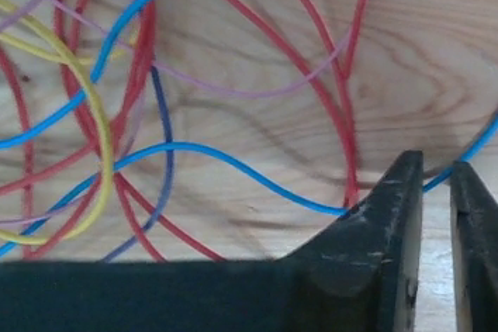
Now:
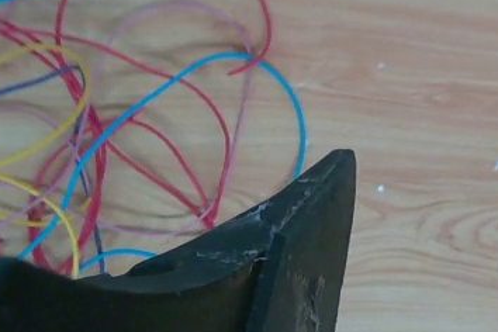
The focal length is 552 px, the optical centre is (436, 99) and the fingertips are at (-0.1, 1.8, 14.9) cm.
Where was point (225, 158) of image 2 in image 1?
out of view
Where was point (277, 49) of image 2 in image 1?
out of view
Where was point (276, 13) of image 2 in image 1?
out of view
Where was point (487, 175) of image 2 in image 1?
out of view
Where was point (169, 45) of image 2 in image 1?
out of view
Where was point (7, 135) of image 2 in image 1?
out of view
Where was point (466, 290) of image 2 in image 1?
out of view
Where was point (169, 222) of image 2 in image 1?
[272, 75]
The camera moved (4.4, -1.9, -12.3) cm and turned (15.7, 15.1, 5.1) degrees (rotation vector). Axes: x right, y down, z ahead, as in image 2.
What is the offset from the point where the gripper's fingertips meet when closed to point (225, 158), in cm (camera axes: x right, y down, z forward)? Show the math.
In image 1: out of view, so can't triangulate
Estimated depth ~ 25.1 cm
Right of the camera = (x - centre x) * depth / focal length = (225 - 436) * 25.1 / 552 = -9.6 cm
Down from the camera = (y - centre y) * depth / focal length = (158 - 99) * 25.1 / 552 = 2.7 cm
From the fingertips = (right, down, depth) - fingertips = (-9.6, 2.7, 25.1) - (-0.1, 1.8, 14.9) = (-9.5, 0.9, 10.2) cm
Would the fingertips close on that exact spot? no
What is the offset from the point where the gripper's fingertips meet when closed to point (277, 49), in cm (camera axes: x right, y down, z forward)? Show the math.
In image 1: out of view, so can't triangulate
Estimated depth ~ 25.8 cm
Right of the camera = (x - centre x) * depth / focal length = (277 - 436) * 25.8 / 552 = -7.4 cm
Down from the camera = (y - centre y) * depth / focal length = (49 - 99) * 25.8 / 552 = -2.3 cm
From the fingertips = (right, down, depth) - fingertips = (-7.4, -2.3, 25.8) - (-0.1, 1.8, 14.9) = (-7.3, -4.1, 10.9) cm
Would the fingertips close on that exact spot? no
